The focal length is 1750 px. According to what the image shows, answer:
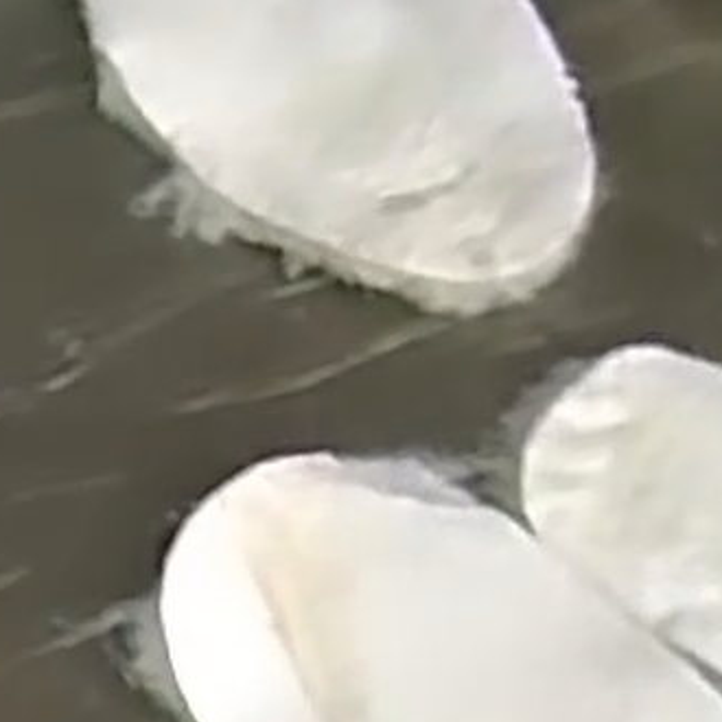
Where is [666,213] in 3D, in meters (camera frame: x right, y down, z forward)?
(0.067, -0.033, 0.391)

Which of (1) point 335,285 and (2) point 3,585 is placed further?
(1) point 335,285

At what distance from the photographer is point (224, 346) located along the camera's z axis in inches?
14.48

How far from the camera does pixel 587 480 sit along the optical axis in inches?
12.85

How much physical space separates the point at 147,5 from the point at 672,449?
6.85 inches

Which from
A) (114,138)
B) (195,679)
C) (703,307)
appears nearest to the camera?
(195,679)

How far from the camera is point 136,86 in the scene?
404mm

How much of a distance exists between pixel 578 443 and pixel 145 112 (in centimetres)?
13.3

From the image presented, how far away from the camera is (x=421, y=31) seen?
0.411 meters

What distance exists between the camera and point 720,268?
0.382 m

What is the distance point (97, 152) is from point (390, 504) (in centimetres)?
13.0

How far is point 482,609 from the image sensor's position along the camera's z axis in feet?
1.006

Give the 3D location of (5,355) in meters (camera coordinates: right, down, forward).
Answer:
(-0.075, -0.001, 0.366)

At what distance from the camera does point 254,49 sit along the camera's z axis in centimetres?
41.3

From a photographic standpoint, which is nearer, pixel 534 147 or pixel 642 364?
pixel 642 364

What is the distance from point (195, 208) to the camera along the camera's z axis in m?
0.386

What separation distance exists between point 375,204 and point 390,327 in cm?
2.8

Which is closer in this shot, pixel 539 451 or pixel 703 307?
pixel 539 451

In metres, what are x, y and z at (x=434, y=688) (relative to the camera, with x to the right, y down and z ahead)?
(0.012, 0.054, 0.298)

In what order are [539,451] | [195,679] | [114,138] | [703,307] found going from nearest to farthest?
1. [195,679]
2. [539,451]
3. [703,307]
4. [114,138]

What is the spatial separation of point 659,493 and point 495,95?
11.0cm

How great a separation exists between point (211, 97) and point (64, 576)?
125 millimetres

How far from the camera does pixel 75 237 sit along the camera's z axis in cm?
38.8
